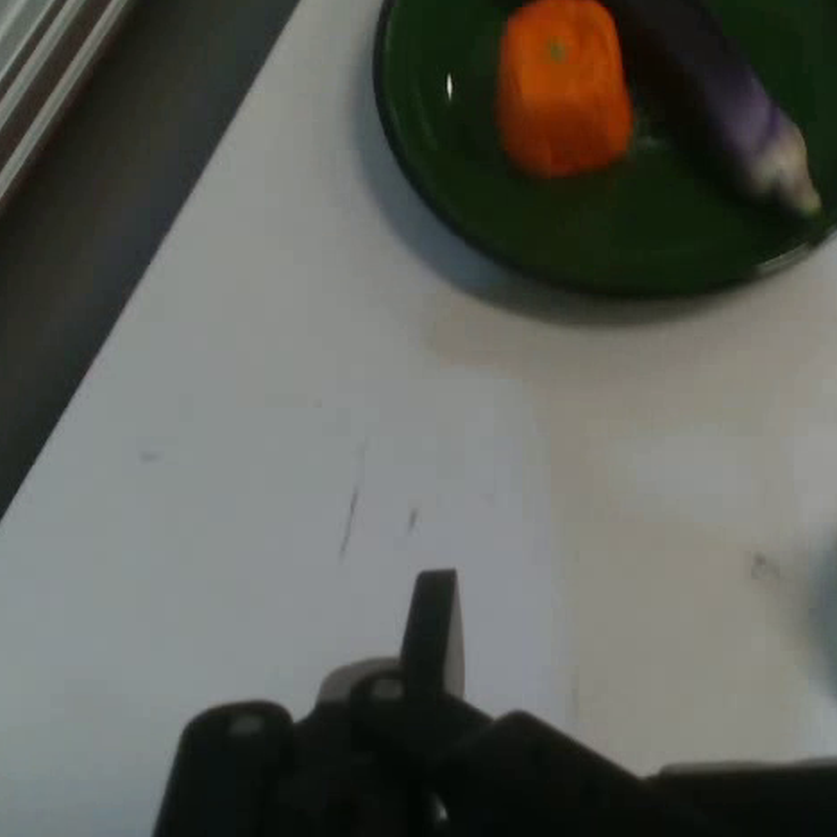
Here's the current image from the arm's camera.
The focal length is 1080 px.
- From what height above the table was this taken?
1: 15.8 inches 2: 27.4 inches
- 1
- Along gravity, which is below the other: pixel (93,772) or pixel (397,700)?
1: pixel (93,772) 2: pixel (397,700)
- 1
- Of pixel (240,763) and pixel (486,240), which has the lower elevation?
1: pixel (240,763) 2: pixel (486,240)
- 2
